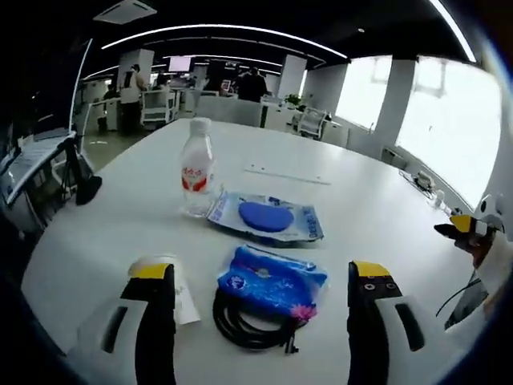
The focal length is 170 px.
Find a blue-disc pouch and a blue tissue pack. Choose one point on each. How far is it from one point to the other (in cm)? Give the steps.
Blue-disc pouch: at (267, 217), depth ≈ 32.1 cm
Blue tissue pack: at (272, 284), depth ≈ 19.1 cm
Gap across the image ≈ 6.7 cm
Depth gap = 32.1 - 19.1 = 13.0 cm
Straight-line distance = √(gap across the image² + depth gap²) = √(6.7² + 13.0²) = 14.6 cm
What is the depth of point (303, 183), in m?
0.504
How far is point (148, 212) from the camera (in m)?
0.274
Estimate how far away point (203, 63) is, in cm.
430.0
